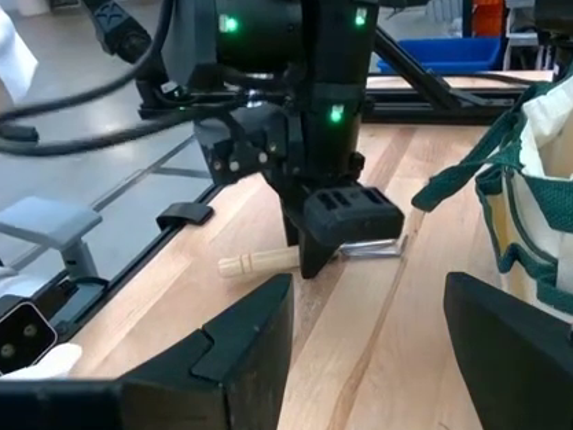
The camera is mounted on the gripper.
The distance between the lens and the point at column 138, row 165 is 107.4 in.
In camera coordinates, the point at column 37, row 304 has a depth of 13.7 in.
Of the point at column 363, row 300 and the point at column 547, row 297, the lower depth value goes to the point at column 547, row 297.
A straight line from the point at column 436, row 54 to the point at column 547, row 297 would be 91.2 in long.
From the look of it, the point at column 436, row 54 is 88.0 in from the camera.
Along the camera's viewing axis, the point at column 327, row 260 is 13.2 in out.
Measured from the camera, the point at column 90, row 290 is 15.6 in away.
